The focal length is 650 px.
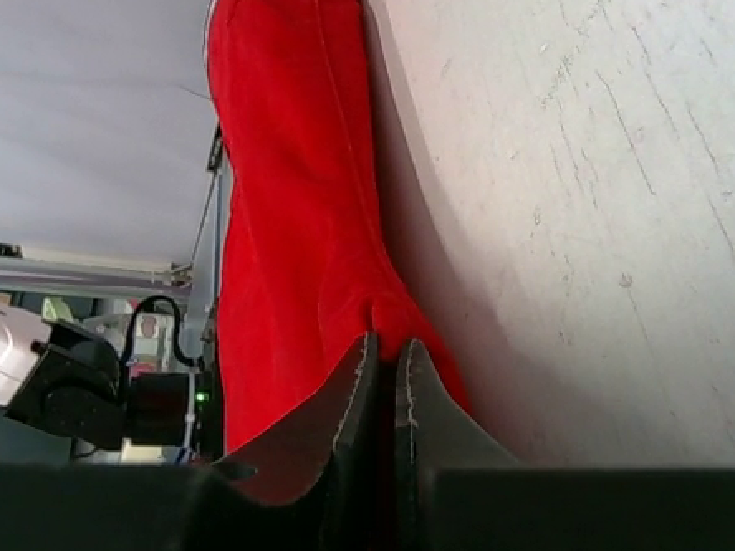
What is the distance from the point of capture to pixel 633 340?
0.369 ft

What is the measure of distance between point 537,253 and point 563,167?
0.79 inches

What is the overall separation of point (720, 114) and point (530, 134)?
0.057 metres

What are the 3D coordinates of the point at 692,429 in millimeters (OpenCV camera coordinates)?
(51, 24, 98)

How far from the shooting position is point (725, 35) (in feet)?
0.328

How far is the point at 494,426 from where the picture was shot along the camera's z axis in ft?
0.505

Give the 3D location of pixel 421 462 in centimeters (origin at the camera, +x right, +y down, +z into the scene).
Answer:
(0.7, 2.3, 7.8)

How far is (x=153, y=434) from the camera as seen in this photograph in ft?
1.776

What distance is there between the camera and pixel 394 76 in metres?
0.249

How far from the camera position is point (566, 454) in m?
0.126

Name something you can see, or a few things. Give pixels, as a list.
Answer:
- crotch [386,320]

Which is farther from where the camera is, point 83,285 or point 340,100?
point 83,285

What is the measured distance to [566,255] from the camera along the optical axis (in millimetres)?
134

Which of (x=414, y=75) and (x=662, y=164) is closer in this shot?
(x=662, y=164)

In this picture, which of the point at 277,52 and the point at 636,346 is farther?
the point at 277,52

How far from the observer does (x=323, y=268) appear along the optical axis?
0.224 meters

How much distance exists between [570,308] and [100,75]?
640mm

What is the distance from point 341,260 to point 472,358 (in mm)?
53
